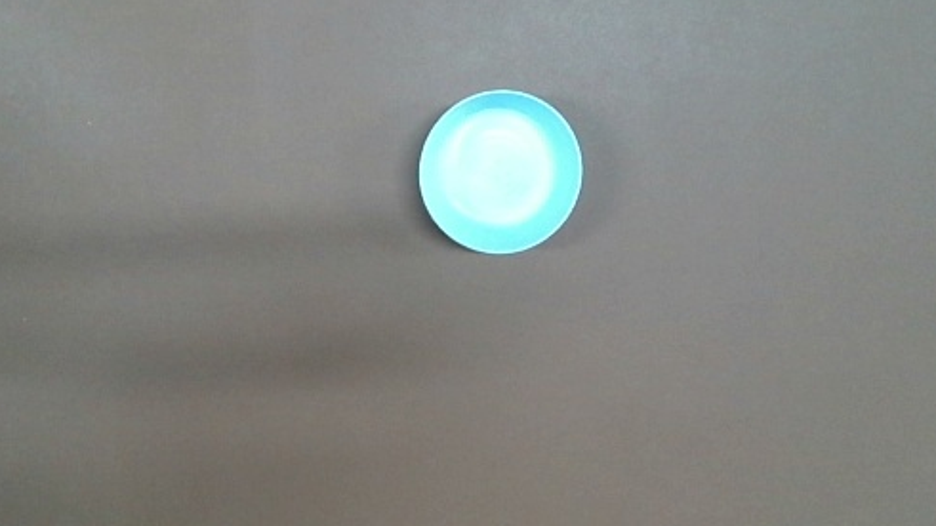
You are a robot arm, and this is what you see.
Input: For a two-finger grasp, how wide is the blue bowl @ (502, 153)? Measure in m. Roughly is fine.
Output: 0.12
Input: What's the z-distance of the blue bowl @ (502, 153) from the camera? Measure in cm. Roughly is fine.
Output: 58
